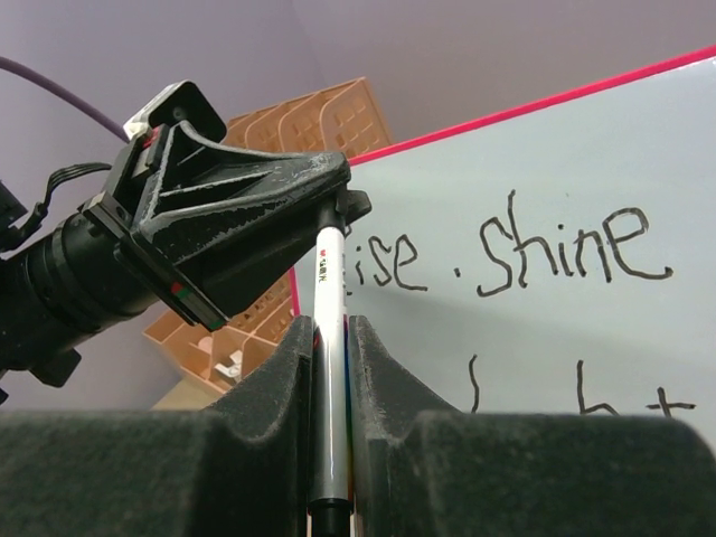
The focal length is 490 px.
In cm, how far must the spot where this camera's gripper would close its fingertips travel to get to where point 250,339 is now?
43.7

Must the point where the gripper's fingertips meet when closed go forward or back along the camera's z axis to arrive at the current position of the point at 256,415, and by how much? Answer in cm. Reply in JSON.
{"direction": "back", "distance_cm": 7.5}

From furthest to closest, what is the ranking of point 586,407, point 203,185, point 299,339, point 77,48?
point 77,48
point 586,407
point 203,185
point 299,339

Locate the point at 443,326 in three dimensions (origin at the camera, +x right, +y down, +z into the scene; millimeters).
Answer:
(54, 37, 315)

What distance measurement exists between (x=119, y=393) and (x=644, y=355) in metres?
0.69

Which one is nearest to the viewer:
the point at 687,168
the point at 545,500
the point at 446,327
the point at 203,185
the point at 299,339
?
the point at 545,500

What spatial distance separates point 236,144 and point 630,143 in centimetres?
56.0

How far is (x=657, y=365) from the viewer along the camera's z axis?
10.12 inches

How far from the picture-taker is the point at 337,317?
13.9cm

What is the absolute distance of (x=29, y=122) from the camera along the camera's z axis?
0.61 meters

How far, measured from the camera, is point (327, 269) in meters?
0.16

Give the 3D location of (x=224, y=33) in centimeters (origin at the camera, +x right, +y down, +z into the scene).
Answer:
(-21.7, -38.0, 77.8)

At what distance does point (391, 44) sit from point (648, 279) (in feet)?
2.09

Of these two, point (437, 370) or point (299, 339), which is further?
point (437, 370)

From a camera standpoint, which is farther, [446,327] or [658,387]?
[446,327]

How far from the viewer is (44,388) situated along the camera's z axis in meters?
0.64

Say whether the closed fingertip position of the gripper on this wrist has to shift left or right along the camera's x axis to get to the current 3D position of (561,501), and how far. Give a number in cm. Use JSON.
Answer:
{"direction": "right", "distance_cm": 2.1}

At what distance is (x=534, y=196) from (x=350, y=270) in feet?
0.43

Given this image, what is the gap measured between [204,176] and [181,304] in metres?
0.06

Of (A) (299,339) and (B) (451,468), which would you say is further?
(A) (299,339)

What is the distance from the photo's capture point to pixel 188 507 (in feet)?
0.10

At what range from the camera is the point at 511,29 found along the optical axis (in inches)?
25.42

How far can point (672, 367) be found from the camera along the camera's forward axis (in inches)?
9.99

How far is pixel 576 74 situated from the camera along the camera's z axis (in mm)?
629

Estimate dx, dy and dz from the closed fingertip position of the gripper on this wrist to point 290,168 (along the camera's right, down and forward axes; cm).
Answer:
(-1.9, -5.7, 4.3)

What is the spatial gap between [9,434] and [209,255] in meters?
0.16

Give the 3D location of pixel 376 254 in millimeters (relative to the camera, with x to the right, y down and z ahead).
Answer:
(12, -10, 339)
